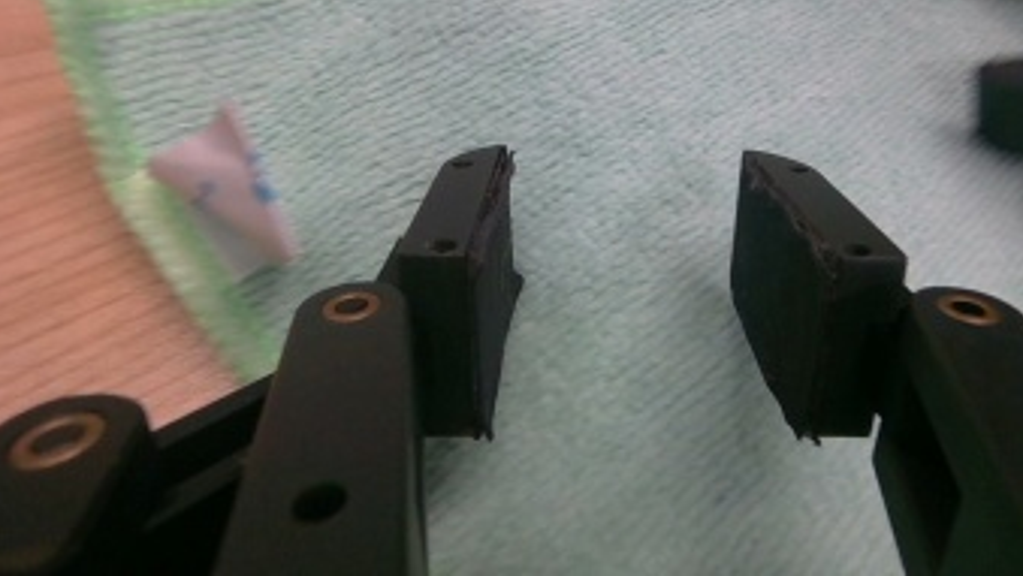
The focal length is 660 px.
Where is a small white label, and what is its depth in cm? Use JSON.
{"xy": [227, 188], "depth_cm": 10.3}
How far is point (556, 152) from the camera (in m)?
0.12
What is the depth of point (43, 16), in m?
0.11
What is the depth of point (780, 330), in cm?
8.1
